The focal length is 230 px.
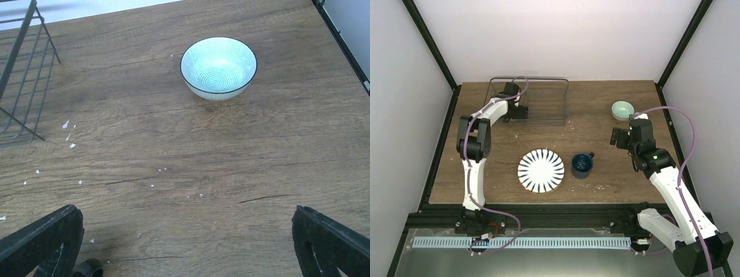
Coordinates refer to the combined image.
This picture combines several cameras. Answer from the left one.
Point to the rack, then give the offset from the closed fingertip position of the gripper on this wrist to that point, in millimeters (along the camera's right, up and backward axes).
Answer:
(23, 86), offset (-310, 134, -335)

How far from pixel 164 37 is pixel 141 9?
0.375 feet

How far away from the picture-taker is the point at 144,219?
0.301 metres

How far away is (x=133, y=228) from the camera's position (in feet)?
0.974

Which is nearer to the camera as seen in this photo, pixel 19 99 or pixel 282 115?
pixel 282 115

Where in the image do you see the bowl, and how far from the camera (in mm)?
[218,67], 378 mm

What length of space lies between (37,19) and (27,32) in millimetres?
37

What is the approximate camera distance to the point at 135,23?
48.2 cm

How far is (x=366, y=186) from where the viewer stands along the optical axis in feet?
0.957

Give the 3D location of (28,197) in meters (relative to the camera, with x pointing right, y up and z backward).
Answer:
(-0.230, -0.087, -0.329)

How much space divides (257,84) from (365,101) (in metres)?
0.165

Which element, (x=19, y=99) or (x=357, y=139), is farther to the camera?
(x=19, y=99)

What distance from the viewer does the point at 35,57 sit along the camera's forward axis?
465 millimetres

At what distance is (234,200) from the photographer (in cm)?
30.0

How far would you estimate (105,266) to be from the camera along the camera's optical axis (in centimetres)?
28.0

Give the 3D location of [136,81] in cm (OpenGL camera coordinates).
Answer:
(-8.7, 10.4, -40.9)

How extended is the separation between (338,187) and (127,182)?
0.942 ft

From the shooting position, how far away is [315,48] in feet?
1.321

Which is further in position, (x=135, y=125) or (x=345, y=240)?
(x=135, y=125)
